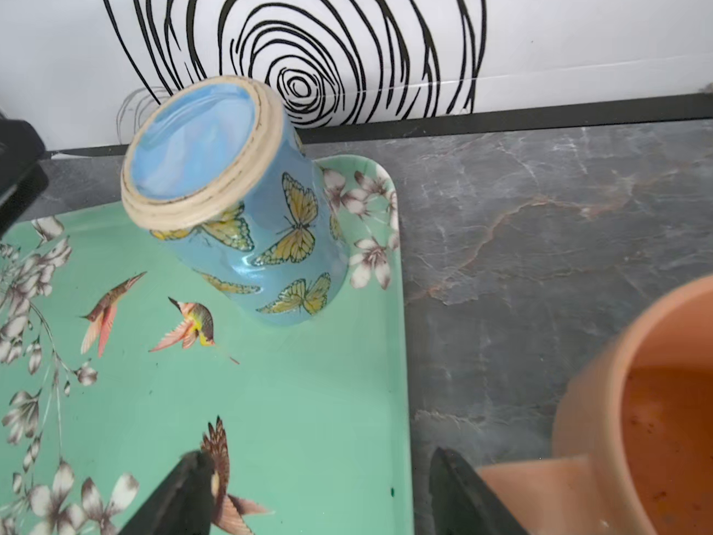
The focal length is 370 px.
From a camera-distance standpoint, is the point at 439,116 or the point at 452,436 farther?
the point at 439,116

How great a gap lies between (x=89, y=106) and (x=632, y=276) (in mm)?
515

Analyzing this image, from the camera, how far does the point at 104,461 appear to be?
22.4 cm

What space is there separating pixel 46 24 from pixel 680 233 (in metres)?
0.510

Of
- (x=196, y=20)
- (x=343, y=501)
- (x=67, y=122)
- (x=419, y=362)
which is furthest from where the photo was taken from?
(x=67, y=122)

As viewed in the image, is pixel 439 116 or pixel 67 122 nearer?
pixel 439 116

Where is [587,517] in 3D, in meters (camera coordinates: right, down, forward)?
(0.058, 0.059, 0.101)

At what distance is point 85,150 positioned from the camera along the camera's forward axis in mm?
444

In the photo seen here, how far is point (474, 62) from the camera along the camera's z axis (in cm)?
27.3

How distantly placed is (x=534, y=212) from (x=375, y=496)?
173 millimetres

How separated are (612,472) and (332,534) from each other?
0.135 metres

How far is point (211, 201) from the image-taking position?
0.452 feet

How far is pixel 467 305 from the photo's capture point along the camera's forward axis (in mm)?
217

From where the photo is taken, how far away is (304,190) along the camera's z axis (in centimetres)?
17.0

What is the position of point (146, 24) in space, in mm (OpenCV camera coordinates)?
(-183, -197, 297)

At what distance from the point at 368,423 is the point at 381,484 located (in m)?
0.027

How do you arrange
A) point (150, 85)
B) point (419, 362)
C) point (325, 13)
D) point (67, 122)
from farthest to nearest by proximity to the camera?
point (67, 122) > point (150, 85) > point (325, 13) > point (419, 362)

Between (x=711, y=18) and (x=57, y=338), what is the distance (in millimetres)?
486

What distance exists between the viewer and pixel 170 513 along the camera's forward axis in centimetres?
6.8

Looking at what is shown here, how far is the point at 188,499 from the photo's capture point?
0.245ft

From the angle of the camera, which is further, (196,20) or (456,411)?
(196,20)

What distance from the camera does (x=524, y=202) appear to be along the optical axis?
0.236m

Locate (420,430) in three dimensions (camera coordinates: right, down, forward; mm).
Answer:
(31, 78, 195)
